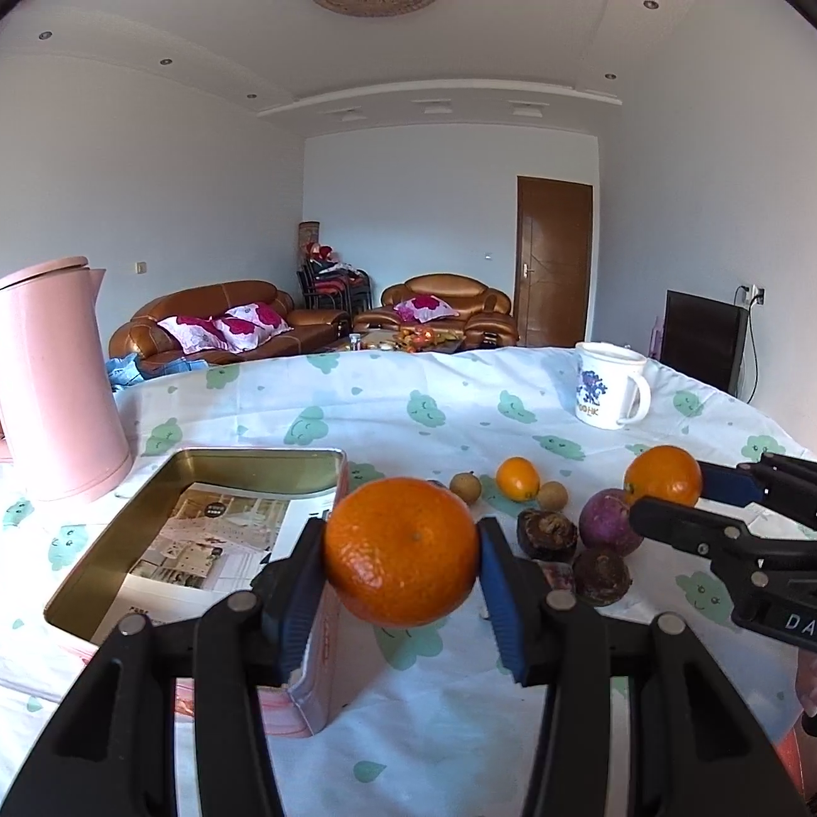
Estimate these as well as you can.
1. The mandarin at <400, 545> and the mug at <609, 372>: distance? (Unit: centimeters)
Roughly 41.6cm in a straight line.
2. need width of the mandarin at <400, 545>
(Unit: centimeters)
It measures about 4.3cm.
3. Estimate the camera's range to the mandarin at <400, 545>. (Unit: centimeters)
9.6cm or so.
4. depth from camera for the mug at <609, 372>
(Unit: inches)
Estimated at 16.2in.
